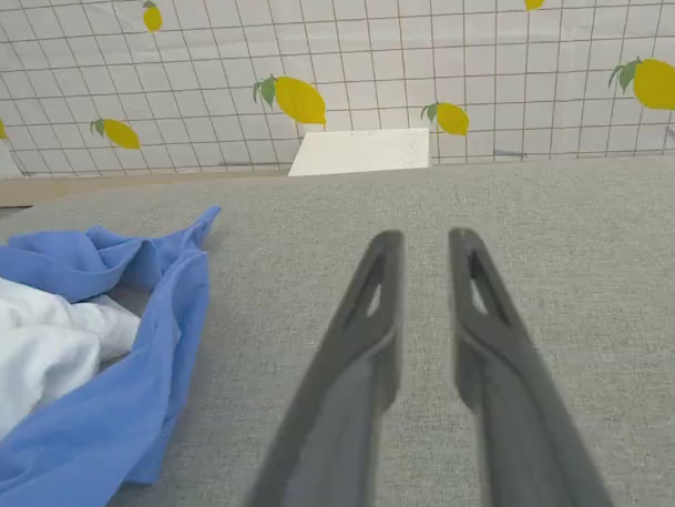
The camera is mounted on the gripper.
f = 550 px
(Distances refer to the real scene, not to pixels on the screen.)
From the spot at pixel [59, 42] to the spot at pixel [216, 175] it is 33 cm.
Comparing how far the spot at pixel [11, 13] and the spot at pixel [223, 338] are from the camera, the farther is the spot at pixel [11, 13].
Of the spot at pixel [59, 42] and the spot at pixel [106, 260], the shallower in depth is the spot at pixel [106, 260].
The nearer to the camera, of the spot at pixel [400, 492] and the spot at pixel [254, 306], is the spot at pixel [400, 492].
